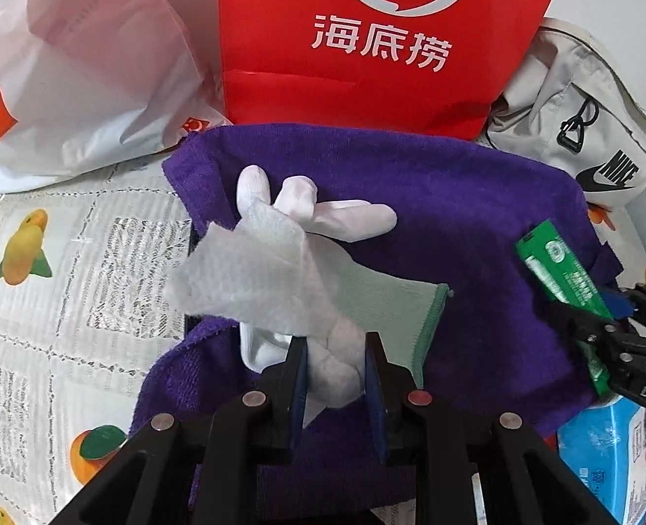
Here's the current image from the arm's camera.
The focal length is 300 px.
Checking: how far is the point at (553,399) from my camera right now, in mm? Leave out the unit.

137

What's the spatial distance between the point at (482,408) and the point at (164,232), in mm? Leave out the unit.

221

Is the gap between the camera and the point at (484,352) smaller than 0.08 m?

Nope.

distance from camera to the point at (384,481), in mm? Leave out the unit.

99

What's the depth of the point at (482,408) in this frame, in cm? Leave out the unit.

14.3

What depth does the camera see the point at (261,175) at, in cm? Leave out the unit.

17.4

